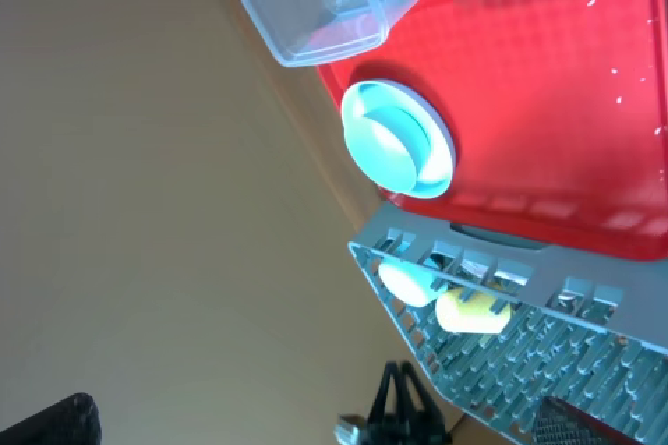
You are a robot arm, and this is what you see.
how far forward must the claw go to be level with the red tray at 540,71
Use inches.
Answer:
Approx. 14.1 inches.
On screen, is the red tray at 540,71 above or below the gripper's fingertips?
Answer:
In the photo, the red tray at 540,71 is above the gripper's fingertips.
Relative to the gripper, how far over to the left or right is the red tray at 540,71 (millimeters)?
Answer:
Roughly 198 millimeters right for the red tray at 540,71.
